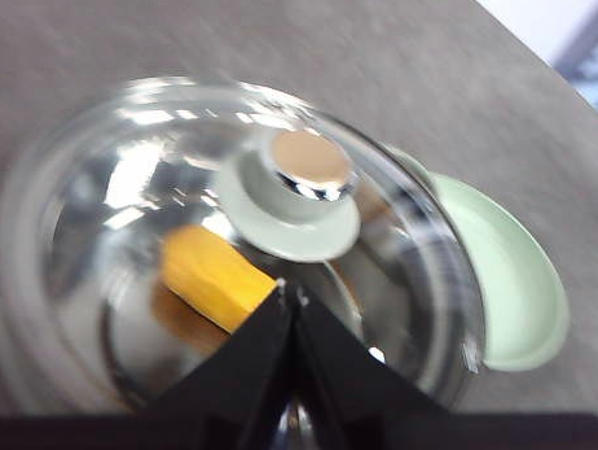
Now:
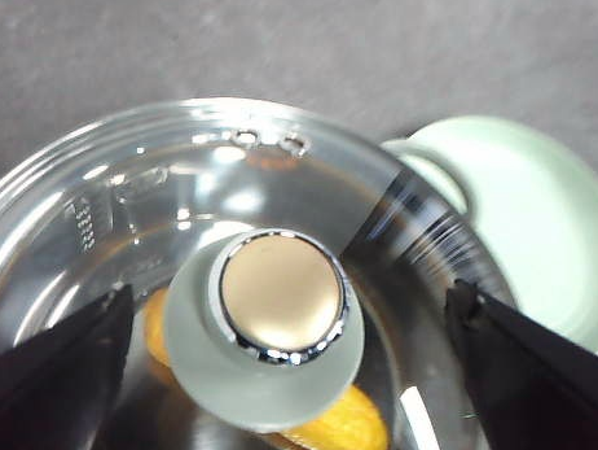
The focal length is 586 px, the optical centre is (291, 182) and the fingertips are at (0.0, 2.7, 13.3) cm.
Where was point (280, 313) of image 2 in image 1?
[307, 170]
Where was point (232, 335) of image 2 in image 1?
[277, 175]
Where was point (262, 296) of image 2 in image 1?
[296, 161]
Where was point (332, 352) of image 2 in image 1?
[330, 223]
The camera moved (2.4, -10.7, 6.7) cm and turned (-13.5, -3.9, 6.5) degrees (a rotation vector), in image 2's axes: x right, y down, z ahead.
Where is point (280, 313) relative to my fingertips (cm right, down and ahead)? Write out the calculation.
In image 1: (307, 170)
Lens distortion: small
Corrected for the turn = (307, 170) rotated by (13.5, 3.9, -6.5) degrees = (339, 24)
Shift in y = 24 - 313 = -289 px
Pixels from centre = 24 - 182 = -158 px
Depth = (focal length * move down - pixels from centre * move ahead) / shift = (586 * (-10.7) - (-158) * 6.7) / (-289) = (-6270.2 - (-1058.6)) / (-289) = -5211.6 / (-289) = 18.0 cm
Right of the camera = (x - centre x) * depth / focal length = (280 - 291) * 18.0 / 586 = -0.3 cm
Down from the camera = (y - centre y) * depth / focal length = (313 - 182) * 18.0 / 586 = 4.0 cm
From the fingertips = (right, down, depth) - fingertips = (-0.3, 4.0, 18.0) - (0.0, 2.7, 13.3) = (-0.3, 1.3, 4.7) cm
Between the fingers? no
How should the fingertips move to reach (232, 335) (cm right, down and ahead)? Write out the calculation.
In image 1: (277, 175)
Lens distortion: small
Corrected for the turn = (277, 175) rotated by (13.5, 3.9, -6.5) degrees = (308, 33)
Shift in y = 33 - 335 = -302 px
Pixels from centre = 33 - 182 = -149 px
Depth = (focal length * move down - pixels from centre * move ahead) / shift = (586 * (-10.7) - (-149) * 6.7) / (-302) = (-6270.2 - (-998.3)) / (-302) = -5271.9 / (-302) = 17.5 cm
Right of the camera = (x - centre x) * depth / focal length = (232 - 291) * 17.5 / 586 = -1.8 cm
Down from the camera = (y - centre y) * depth / focal length = (335 - 182) * 17.5 / 586 = 4.6 cm
From the fingertips = (right, down, depth) - fingertips = (-1.8, 4.6, 17.5) - (0.0, 2.7, 13.3) = (-1.8, 1.9, 4.2) cm
Between the fingers? no
